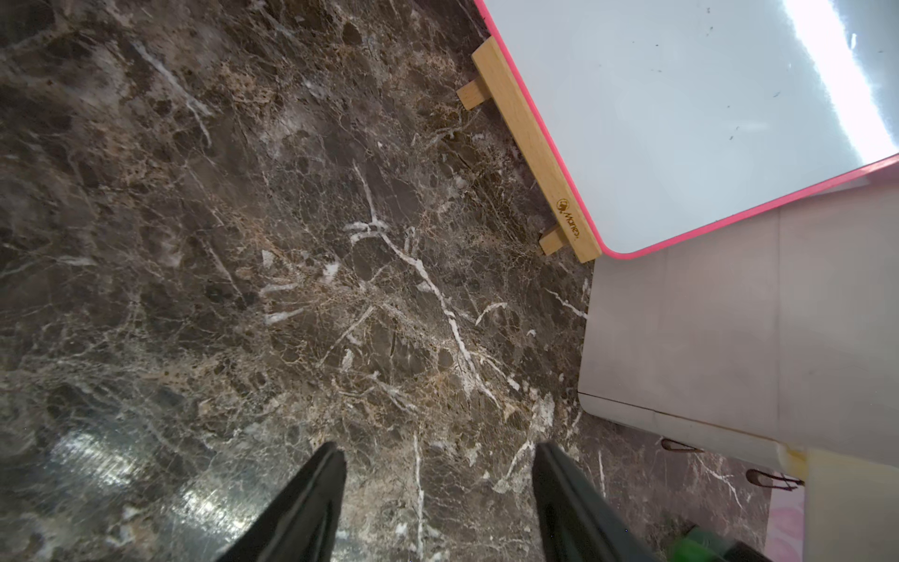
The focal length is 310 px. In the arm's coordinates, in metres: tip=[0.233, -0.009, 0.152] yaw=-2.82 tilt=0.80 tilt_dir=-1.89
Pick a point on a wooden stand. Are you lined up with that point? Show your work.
Wooden stand: at (494, 85)
Going straight down, the gripper lands at: (330, 386)
Gap right in the image ~ 0.101 m
Gap up in the image ~ 0.213 m
Image right, in the arm's axes = (cos(yaw), sin(yaw)) = (cos(-2.82), sin(-2.82)) = (-0.949, -0.316)
Image up, in the arm's axes = (-sin(yaw), cos(yaw)) = (0.316, -0.949)
Move = gap right * image right + gap up * image up = 0.101 * (-0.949, -0.316) + 0.213 * (0.316, -0.949) = (-0.029, -0.234) m
New position = tip + move = (0.233, -0.009) + (-0.029, -0.234) = (0.204, -0.243) m
Length of the move = sqrt((-0.029)**2 + (-0.234)**2) = 0.236 m
Lined up (within 0.02 m)? 0.236 >= 0.02, so no
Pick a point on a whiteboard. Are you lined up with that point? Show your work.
Whiteboard: at (707, 108)
Going straight down, the gripper lands at: (330, 386)
Gap right in the image ~ 0.214 m
Gap up in the image ~ 0.180 m
Image right, in the arm's axes = (cos(yaw), sin(yaw)) = (cos(-2.82), sin(-2.82)) = (-0.949, -0.316)
Image up, in the arm's axes = (-sin(yaw), cos(yaw)) = (0.316, -0.949)
Move = gap right * image right + gap up * image up = 0.214 * (-0.949, -0.316) + 0.180 * (0.316, -0.949) = (-0.146, -0.238) m
New position = tip + move = (0.233, -0.009) + (-0.146, -0.238) = (0.087, -0.247) m
Length of the move = sqrt((-0.146)**2 + (-0.238)**2) = 0.279 m
Lined up (within 0.02 m)? 0.279 >= 0.02, so no
